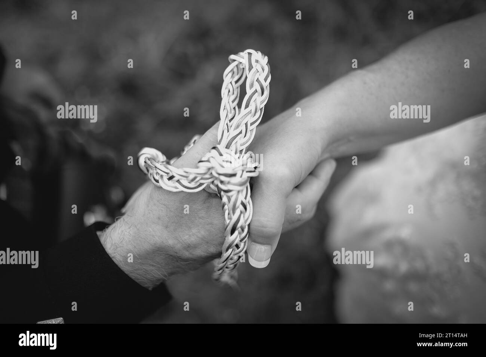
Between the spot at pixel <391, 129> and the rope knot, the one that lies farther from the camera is the spot at pixel <391, 129>.
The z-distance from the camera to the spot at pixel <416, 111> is 0.552 metres.
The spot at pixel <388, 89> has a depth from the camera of 0.546 metres.
